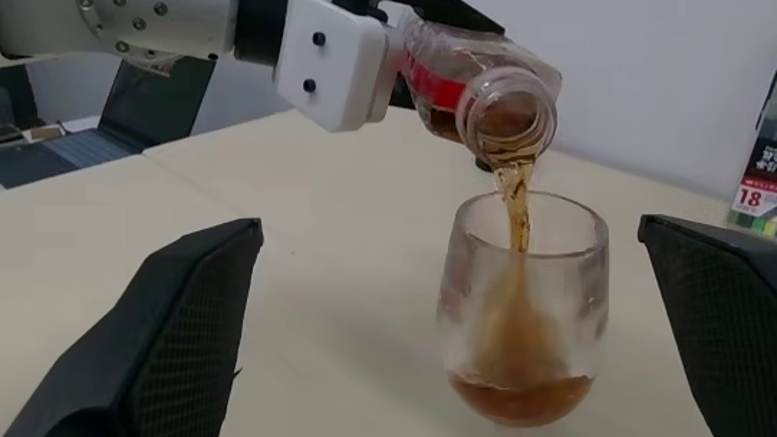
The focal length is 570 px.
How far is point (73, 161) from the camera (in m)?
0.961
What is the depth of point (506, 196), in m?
0.229
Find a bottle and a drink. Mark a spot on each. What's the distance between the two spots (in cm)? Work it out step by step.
Bottle: pixel (483, 92), depth ≈ 20.8 cm
Drink: pixel (534, 406), depth ≈ 21.4 cm
Difference in the image plane ≈ 12.0 cm
Depth difference = 21.4 - 20.8 = 0.6 cm
Total distance = sqrt(difference in the image plane^2 + depth difference^2) = sqrt(12.0^2 + 0.6^2) = 12.0 cm
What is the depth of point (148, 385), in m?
0.061
